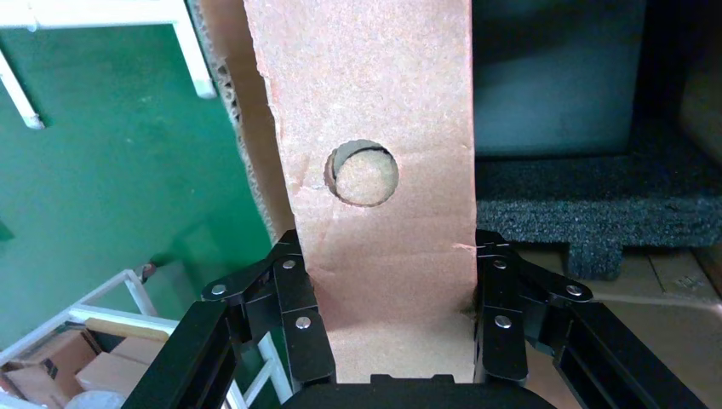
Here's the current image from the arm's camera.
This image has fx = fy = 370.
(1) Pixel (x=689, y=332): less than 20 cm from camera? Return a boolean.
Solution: False
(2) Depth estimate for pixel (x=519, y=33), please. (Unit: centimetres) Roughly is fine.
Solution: 33
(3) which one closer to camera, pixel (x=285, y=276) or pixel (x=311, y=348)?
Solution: pixel (x=311, y=348)
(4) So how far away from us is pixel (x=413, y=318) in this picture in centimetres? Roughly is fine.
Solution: 12
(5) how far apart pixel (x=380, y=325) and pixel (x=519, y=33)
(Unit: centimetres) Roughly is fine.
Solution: 32
